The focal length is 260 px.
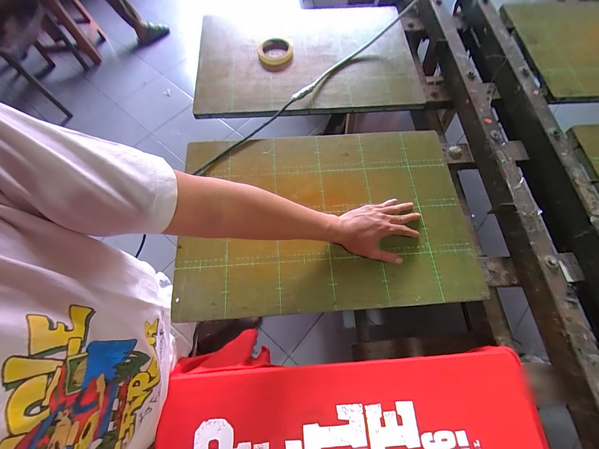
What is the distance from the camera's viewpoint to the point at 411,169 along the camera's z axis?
23.38 inches

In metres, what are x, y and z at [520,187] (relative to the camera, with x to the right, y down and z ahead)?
(0.450, -0.074, 0.524)

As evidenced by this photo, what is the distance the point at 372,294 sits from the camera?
481mm

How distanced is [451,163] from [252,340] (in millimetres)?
628

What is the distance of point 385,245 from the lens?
51.6 cm

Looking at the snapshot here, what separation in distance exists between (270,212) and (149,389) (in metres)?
0.275

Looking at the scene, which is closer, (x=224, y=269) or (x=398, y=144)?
(x=224, y=269)

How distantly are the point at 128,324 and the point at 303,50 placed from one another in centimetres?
78.3

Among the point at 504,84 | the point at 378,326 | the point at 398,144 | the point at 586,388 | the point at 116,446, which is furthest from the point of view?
the point at 378,326

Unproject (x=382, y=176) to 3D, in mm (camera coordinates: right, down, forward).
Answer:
(186, -109, 580)

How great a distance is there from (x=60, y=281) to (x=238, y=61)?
0.716 meters

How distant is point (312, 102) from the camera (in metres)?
0.658

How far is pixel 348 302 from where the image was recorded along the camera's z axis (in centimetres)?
48.0

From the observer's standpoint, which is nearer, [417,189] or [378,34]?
[417,189]

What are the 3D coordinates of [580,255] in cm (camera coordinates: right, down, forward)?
(57.2, 6.4, 52.4)

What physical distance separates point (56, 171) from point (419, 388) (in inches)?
21.64

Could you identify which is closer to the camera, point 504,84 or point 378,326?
point 504,84

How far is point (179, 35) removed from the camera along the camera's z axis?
199.2cm

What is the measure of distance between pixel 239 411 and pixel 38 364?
0.322 meters

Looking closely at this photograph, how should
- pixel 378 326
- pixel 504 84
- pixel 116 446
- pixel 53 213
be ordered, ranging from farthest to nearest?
pixel 378 326, pixel 504 84, pixel 116 446, pixel 53 213

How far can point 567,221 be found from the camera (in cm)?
53.7

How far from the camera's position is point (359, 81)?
0.673 meters

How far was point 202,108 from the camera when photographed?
638mm
